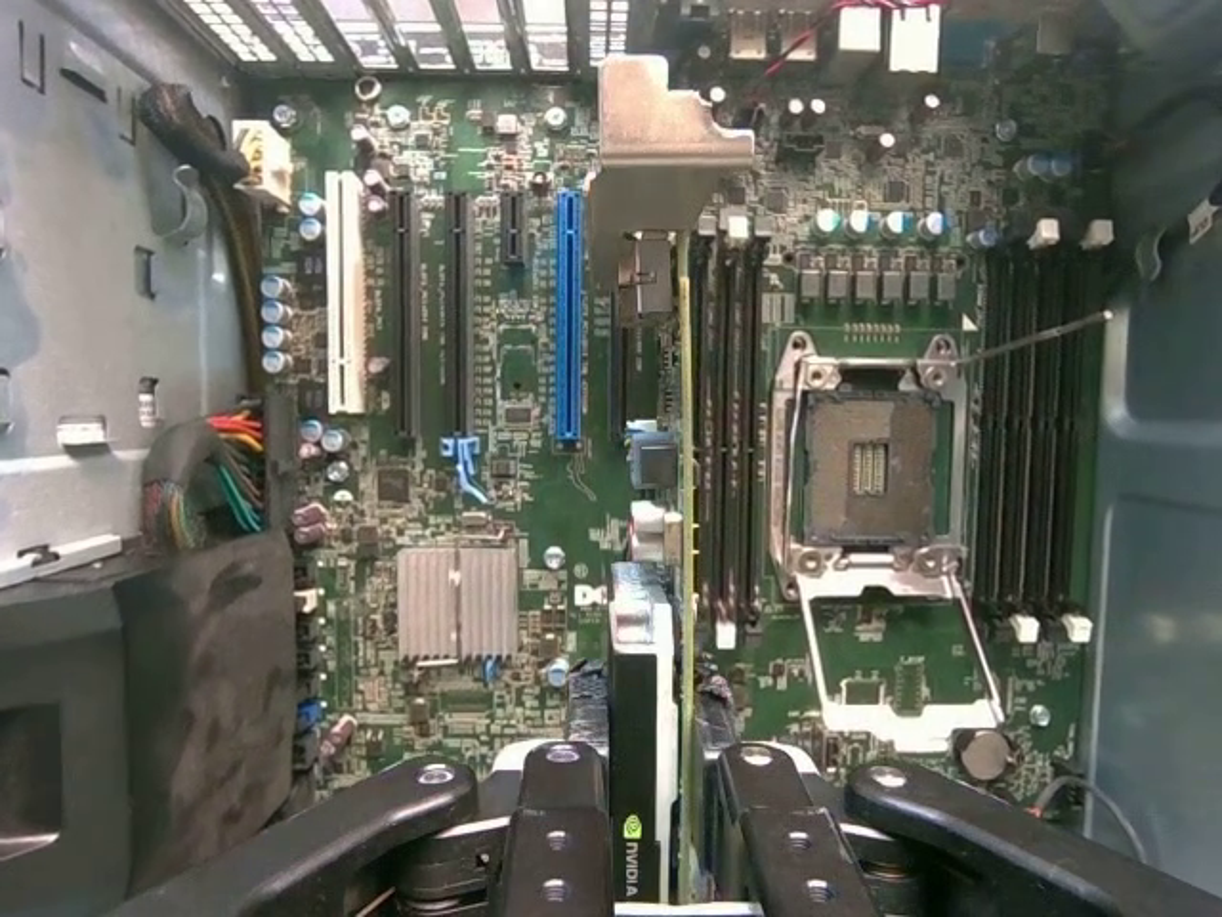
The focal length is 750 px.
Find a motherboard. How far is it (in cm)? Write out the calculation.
Location: (913, 224)
Edges: (300, 449), (1094, 413)
Span in the image = √((1094 - 300)² + (449 - 413)²) = 795 px
Actual span ≈ 30.4 cm
Depth = focal length · actual span / span in the image = 750 · 30.4 / 795 = 28.7 cm
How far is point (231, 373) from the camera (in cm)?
27.2
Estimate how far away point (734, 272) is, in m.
0.280
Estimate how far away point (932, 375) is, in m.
0.283
